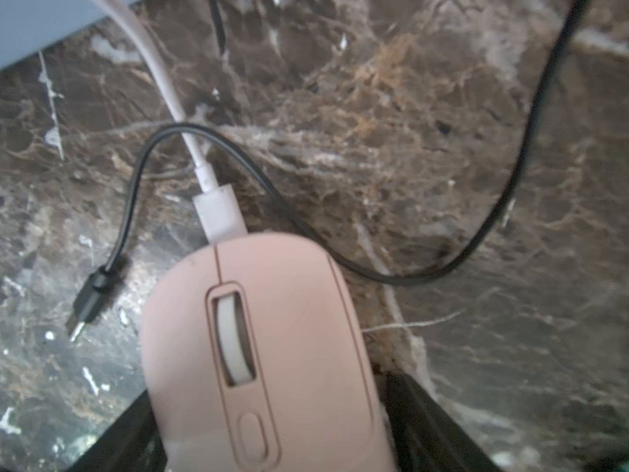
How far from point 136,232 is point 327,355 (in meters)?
0.069

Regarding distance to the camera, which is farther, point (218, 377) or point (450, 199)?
point (450, 199)

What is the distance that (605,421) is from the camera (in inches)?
4.26

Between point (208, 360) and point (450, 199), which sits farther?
point (450, 199)

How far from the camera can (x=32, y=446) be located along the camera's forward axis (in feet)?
0.336

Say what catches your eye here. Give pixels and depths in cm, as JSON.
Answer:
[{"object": "pink mouse", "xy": [262, 365], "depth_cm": 6.9}]

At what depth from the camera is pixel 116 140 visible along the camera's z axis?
84mm

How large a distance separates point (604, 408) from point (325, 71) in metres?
0.133

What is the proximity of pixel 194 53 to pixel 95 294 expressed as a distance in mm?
79

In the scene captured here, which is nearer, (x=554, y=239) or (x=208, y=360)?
(x=208, y=360)

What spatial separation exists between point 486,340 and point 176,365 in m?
0.094

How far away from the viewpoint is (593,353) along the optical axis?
104mm

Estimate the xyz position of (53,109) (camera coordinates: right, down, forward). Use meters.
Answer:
(-0.082, -0.037, 0.081)

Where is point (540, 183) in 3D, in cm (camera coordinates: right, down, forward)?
(6.5, -1.5, 9.3)

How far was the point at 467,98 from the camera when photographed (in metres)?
0.087

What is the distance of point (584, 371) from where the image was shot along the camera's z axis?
0.105 metres

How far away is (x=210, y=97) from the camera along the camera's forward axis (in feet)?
0.273

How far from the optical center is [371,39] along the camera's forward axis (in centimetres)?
8.3
